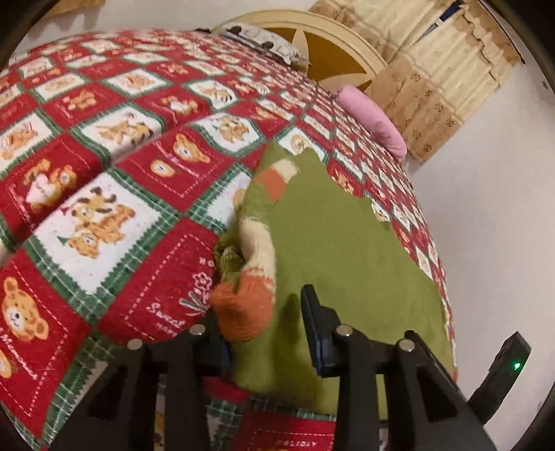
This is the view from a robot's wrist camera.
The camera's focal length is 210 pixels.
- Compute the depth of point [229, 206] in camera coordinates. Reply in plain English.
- The picture puts point [229, 206] at a depth of 16.0 centimeters.
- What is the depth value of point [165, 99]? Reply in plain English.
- The distance between the lens and point [165, 99] is 20.0 centimeters.
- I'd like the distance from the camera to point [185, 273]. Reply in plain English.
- The scene depth at point [185, 273] is 11.2 centimeters.
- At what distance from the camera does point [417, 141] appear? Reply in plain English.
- Point [417, 141] appears at a camera distance of 122.0 centimeters.
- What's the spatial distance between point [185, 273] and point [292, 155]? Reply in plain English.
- The segment joining point [185, 273] and point [292, 155] has a length of 16.6 centimeters.
